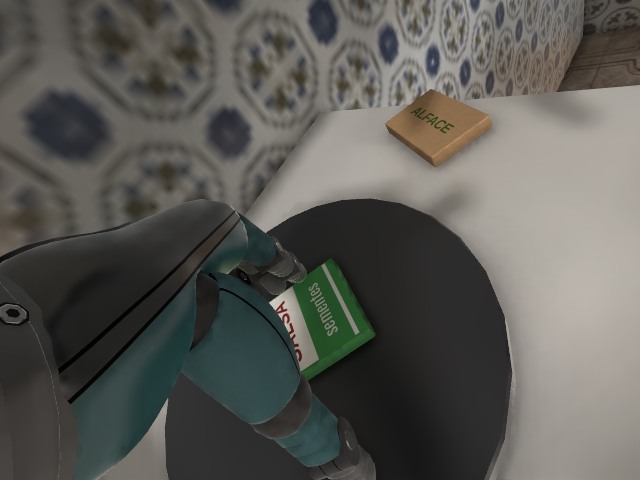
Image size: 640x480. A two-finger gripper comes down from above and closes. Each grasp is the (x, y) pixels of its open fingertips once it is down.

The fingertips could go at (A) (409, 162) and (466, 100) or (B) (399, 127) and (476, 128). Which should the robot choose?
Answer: A

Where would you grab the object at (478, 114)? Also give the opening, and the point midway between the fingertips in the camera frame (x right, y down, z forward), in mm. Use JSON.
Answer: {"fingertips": [[398, 153], [470, 101]], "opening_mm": 83, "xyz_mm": [113, -111, 320]}

